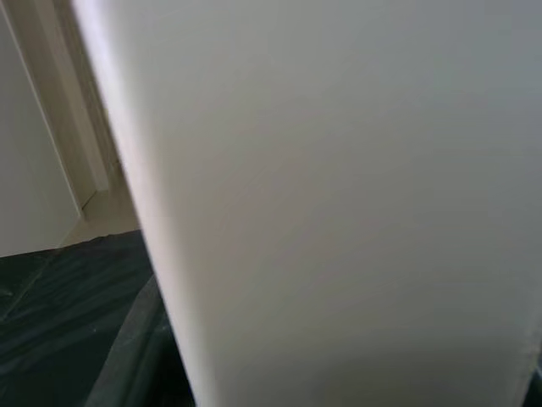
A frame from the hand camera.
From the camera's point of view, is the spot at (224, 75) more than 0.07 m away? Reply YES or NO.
NO

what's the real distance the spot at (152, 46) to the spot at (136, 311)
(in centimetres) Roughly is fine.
5 cm

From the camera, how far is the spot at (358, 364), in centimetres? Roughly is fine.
6 cm

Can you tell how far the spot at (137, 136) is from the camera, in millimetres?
47 mm

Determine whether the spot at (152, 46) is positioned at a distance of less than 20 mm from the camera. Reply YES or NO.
NO

